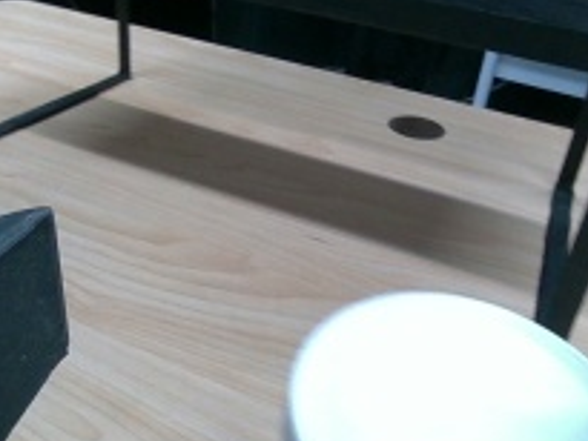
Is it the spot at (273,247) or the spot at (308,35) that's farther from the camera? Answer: spot at (308,35)
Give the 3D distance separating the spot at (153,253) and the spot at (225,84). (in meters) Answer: 0.314
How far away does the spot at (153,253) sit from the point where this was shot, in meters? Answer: 0.414
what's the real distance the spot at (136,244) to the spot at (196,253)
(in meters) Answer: 0.041
